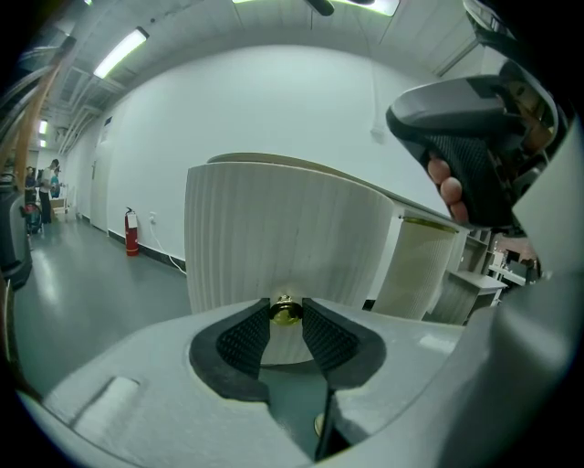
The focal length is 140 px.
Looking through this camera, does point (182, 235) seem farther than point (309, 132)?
Yes

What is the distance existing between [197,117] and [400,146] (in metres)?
1.617

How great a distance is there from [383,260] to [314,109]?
121.6cm

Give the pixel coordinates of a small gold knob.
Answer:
(285, 314)

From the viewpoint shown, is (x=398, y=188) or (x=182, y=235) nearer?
(x=398, y=188)

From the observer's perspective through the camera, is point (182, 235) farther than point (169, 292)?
Yes

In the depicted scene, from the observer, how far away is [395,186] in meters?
0.822

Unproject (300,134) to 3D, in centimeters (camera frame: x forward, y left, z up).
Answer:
(80.7, -6.4, 65.0)

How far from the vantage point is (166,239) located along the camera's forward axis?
1.008 m

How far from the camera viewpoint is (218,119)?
31.89 inches

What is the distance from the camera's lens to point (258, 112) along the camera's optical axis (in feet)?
2.597

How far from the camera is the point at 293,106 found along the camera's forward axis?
2.525 feet

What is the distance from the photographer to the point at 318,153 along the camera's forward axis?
2.694 feet

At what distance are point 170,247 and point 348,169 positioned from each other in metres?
1.594

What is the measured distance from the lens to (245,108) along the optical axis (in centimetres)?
78.8

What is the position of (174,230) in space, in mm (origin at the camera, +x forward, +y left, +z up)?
(988, 1009, 12)

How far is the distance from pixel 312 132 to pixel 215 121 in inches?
29.54

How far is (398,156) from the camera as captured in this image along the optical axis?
782mm
